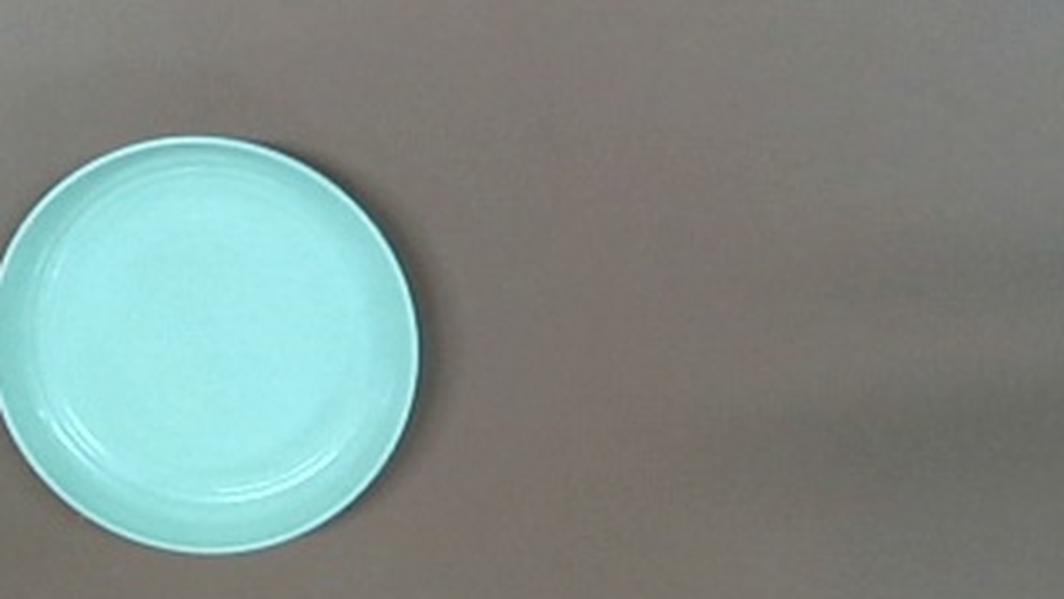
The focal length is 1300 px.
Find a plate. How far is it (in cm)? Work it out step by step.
Position in the image: (205, 312)
Edges: (202, 138), (202, 550)
Apparent size = 550 - 138 = 412 px
Real size: about 19.6 cm
Distance from the camera = focal length * real size / apparent size = 1300 * 19.6 / 412 = 61.8 cm
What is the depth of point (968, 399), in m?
0.608
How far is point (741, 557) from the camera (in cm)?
62.6
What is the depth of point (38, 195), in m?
0.609
